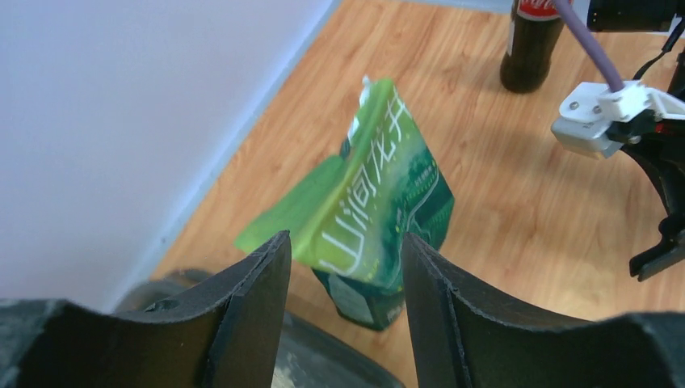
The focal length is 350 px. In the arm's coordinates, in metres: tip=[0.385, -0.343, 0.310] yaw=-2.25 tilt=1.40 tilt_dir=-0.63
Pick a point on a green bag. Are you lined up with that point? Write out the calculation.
Green bag: at (374, 194)
Spot straight below the gripper: (414, 331)
Gap right in the picture ≈ -0.010 m
Gap up in the picture ≈ 0.090 m
Picture right, in the arm's axes = (cos(yaw), sin(yaw)) = (cos(-2.25), sin(-2.25)) = (-0.628, -0.778)
Picture up, in the arm's axes = (-sin(yaw), cos(yaw)) = (0.778, -0.628)
Move = gap right · picture right + gap up · picture up = -0.010 · (-0.628, -0.778) + 0.090 · (0.778, -0.628) = (0.076, -0.049) m
Goal = tip + move = (0.385, -0.343) + (0.076, -0.049) = (0.461, -0.392) m
Distance to move = √(0.076² + (-0.049)²) = 0.090 m
Lined up (within 0.02 m)? 0.090 ≥ 0.02, so no
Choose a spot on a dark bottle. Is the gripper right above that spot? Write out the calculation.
Dark bottle: at (535, 26)
Spot straight below the gripper: (414, 331)
Gap right in the picture ≈ 0.178 m
Gap up in the picture ≈ 0.310 m
Picture right, in the arm's axes = (cos(yaw), sin(yaw)) = (cos(-2.25), sin(-2.25)) = (-0.628, -0.778)
Picture up, in the arm's axes = (-sin(yaw), cos(yaw)) = (0.778, -0.628)
Move = gap right · picture right + gap up · picture up = 0.178 · (-0.628, -0.778) + 0.310 · (0.778, -0.628) = (0.129, -0.333) m
Goal = tip + move = (0.385, -0.343) + (0.129, -0.333) = (0.514, -0.676) m
Distance to move = √(0.129² + (-0.333)²) = 0.357 m
Lined up (within 0.02 m)? 0.357 ≥ 0.02, so no
